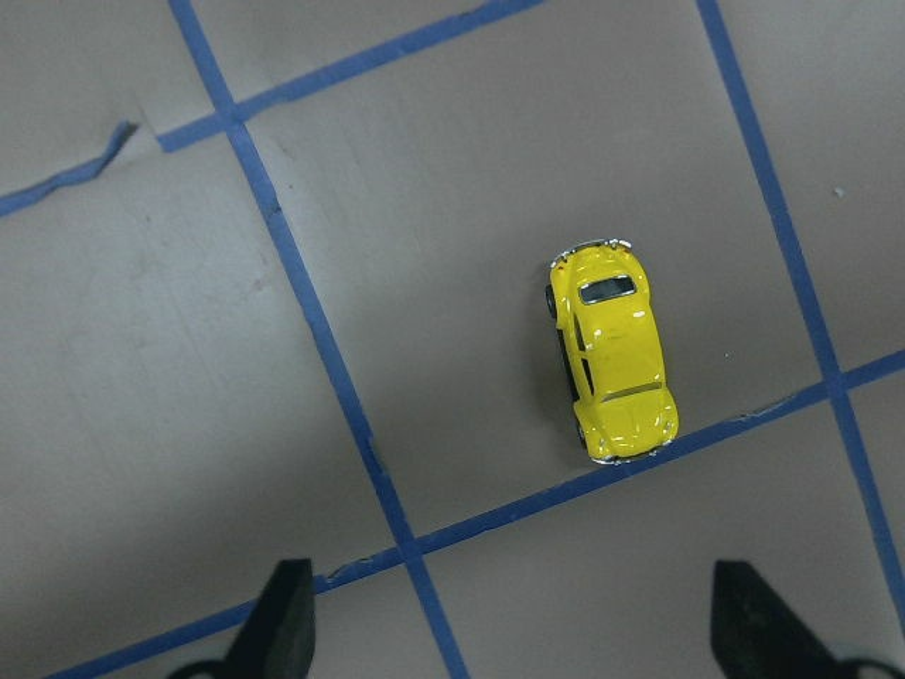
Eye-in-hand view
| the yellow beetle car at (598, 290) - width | 43 mm |
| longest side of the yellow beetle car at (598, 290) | 102 mm |
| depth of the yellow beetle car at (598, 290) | 294 mm |
